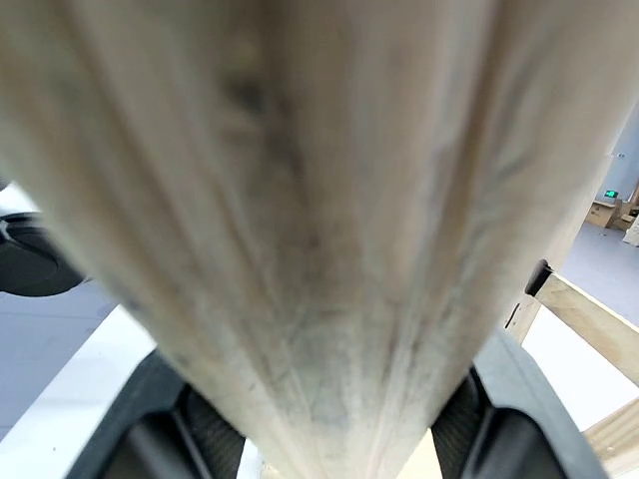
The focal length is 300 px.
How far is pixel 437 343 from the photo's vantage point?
5.6cm

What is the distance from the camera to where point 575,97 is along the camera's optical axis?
0.038 metres

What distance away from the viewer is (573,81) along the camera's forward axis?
0.037 meters

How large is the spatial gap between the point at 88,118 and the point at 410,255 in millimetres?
47

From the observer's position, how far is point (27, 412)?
8.10 inches

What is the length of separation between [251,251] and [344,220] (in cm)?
1.5

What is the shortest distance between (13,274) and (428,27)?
0.876 feet

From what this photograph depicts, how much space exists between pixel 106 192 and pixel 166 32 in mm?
22

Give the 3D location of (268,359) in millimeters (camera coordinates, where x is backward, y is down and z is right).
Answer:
(-56, 19, -11)

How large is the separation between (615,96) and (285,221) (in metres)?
0.046

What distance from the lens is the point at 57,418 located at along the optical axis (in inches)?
8.17

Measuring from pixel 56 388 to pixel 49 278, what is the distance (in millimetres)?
90

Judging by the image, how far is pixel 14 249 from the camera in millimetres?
183

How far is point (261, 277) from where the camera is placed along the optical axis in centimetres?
4.8

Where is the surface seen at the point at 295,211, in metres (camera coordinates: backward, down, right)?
(-0.043, -0.006, -0.005)

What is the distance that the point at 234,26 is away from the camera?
0.112 ft

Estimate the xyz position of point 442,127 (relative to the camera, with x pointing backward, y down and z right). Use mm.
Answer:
(-40, -17, 15)

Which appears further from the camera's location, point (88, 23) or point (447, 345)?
point (447, 345)

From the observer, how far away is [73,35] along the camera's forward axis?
0.034 m

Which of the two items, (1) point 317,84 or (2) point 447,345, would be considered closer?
(1) point 317,84
